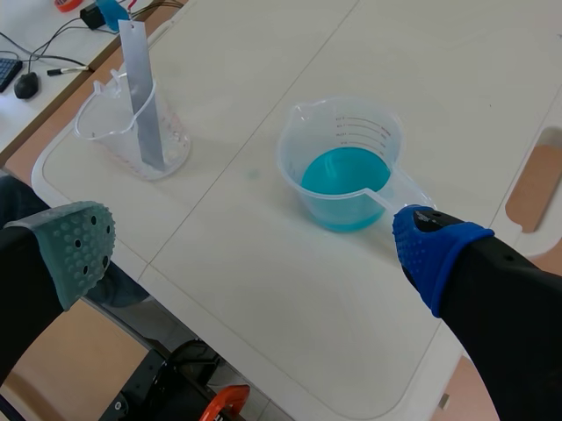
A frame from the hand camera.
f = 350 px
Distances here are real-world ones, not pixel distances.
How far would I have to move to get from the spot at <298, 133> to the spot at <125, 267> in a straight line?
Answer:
About 22.8 cm.
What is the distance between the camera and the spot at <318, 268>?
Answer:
About 30.9 cm.
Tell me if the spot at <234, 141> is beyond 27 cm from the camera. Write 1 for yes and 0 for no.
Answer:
1
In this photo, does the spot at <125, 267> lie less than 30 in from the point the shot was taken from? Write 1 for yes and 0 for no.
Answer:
1
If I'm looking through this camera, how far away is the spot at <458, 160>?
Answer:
About 32.3 cm.
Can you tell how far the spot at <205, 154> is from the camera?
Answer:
About 39.8 cm.
